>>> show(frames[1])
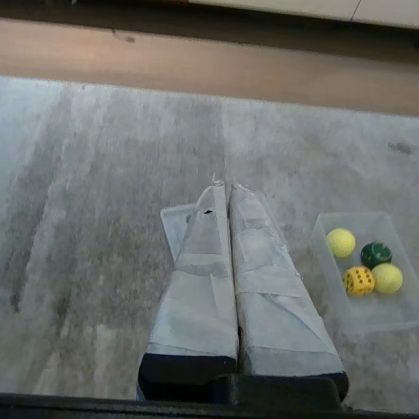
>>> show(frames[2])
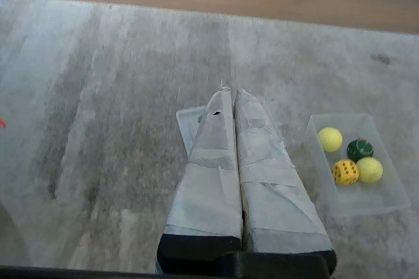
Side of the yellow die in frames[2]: right.
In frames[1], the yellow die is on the right.
